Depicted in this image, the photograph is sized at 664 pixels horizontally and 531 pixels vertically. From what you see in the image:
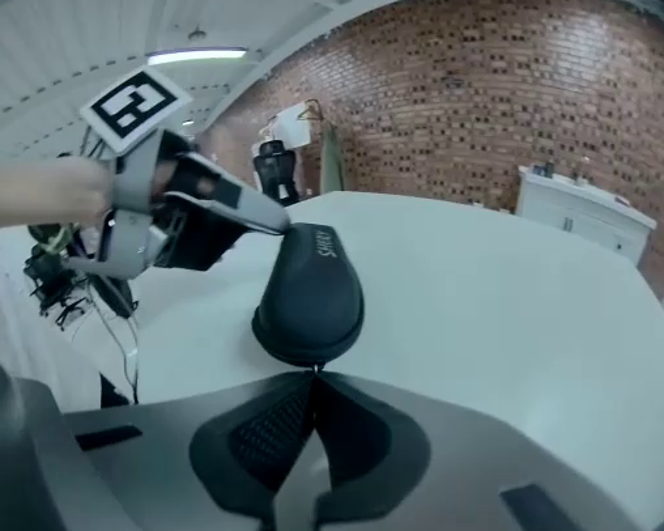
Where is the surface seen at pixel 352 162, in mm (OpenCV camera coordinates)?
(264, -1266, 2319)

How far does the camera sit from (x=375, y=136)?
196.8cm

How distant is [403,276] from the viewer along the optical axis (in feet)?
0.754

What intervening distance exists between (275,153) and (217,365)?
2.267 meters

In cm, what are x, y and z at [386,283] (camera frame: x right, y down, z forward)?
(6.2, 2.0, 22.3)

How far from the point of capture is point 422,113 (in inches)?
60.67

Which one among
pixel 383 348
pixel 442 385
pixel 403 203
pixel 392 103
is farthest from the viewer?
pixel 392 103

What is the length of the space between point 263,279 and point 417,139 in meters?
2.122

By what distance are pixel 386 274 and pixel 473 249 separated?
0.146 m

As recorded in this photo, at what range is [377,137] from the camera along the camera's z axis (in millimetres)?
1964

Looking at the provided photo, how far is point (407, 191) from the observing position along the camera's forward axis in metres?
2.039

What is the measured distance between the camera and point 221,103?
3524mm

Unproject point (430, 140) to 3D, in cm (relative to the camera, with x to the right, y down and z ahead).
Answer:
(94.0, -117.1, 162.7)

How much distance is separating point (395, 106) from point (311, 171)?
147.8 centimetres

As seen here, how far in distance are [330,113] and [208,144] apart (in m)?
5.116

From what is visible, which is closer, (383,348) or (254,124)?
(383,348)

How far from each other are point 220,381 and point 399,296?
0.612 feet

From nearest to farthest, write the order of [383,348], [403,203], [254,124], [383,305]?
1. [383,348]
2. [383,305]
3. [403,203]
4. [254,124]

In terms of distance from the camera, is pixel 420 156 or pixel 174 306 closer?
pixel 174 306

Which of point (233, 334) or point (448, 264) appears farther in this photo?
point (448, 264)

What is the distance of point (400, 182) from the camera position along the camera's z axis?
203.9cm

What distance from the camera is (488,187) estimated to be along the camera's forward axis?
4.831ft

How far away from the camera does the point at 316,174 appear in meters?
2.756
